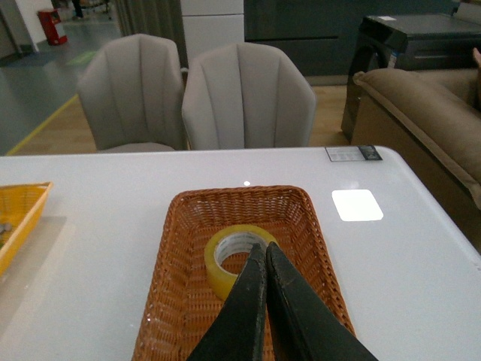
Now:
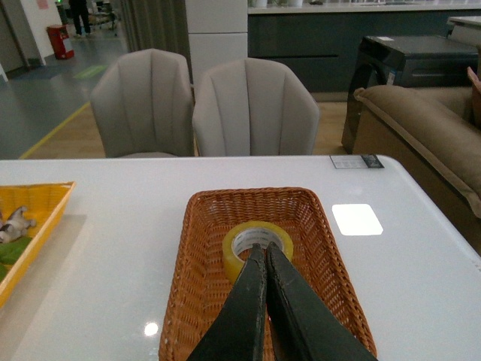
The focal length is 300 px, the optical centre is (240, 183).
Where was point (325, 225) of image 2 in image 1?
[316, 228]
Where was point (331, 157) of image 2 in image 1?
[326, 149]
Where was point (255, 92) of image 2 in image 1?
[248, 79]
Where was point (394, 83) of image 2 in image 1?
[395, 66]
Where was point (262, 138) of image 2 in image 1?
[257, 127]
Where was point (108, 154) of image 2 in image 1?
[98, 146]
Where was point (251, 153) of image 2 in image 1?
[245, 143]
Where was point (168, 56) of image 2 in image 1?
[157, 42]
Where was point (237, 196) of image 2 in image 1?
[224, 196]
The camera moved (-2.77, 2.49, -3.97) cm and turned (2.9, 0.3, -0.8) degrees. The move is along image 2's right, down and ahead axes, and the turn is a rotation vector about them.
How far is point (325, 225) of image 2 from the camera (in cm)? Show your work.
Same point in image 1: (316, 228)
Lens distortion: small
Without the rotation = (316, 228) rotated by (-2.9, -0.3, 0.8) degrees = (314, 245)
Shift in y = 245 - 225 = 20 px
Pixels from centre = 245 - 183 = 62 px
Depth = (focal length * move down - pixels from centre * move ahead) / shift = (300 * 2.49 - 62 * (-3.97)) / 20 = (747 - (-246.14)) / 20 = 993.14 / 20 = 49.7 cm
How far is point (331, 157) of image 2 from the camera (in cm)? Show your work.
Same point in image 1: (326, 149)
Lens distortion: small
Without the rotation = (326, 149) rotated by (-2.9, -0.3, 0.8) degrees = (324, 166)
Shift in y = 166 - 157 = 9 px, too small to triangulate
Depth: about 84.9 cm
